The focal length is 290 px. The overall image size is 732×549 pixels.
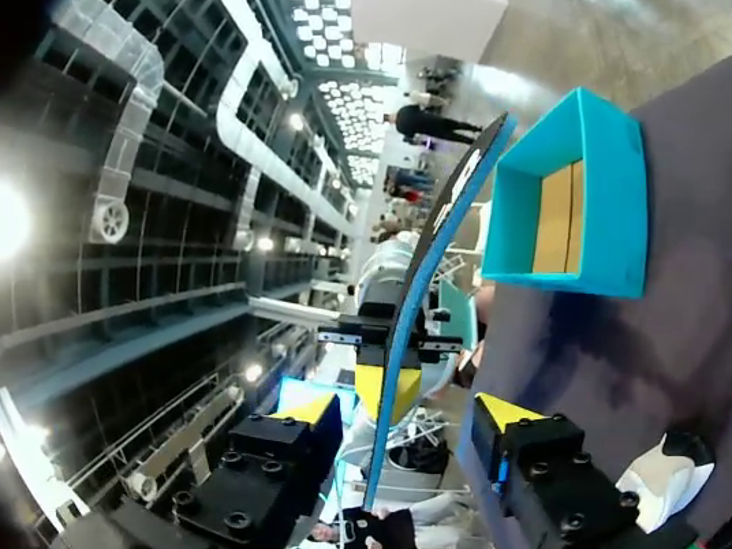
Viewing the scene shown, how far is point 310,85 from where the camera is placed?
22.444 ft

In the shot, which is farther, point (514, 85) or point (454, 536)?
point (514, 85)

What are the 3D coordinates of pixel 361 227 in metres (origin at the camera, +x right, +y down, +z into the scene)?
(-0.142, -1.265, 7.689)

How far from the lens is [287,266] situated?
26.781 ft

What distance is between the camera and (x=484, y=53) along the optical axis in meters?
4.085

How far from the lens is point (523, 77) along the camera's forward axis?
2362 millimetres

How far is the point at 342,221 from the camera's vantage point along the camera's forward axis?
26.007ft

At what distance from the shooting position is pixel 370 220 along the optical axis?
7.328m

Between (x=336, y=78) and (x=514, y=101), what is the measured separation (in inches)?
228.34

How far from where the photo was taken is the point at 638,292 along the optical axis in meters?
0.261

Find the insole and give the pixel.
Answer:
(424, 269)

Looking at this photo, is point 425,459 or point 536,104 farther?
point 425,459

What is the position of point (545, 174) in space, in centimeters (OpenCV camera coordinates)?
(42.9, -25.6, 57.5)

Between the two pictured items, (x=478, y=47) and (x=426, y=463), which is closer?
(x=426, y=463)

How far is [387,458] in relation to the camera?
3086 millimetres

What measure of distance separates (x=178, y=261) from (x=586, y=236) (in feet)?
20.819

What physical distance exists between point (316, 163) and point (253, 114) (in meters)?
2.527

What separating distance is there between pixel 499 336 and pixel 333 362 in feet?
17.545
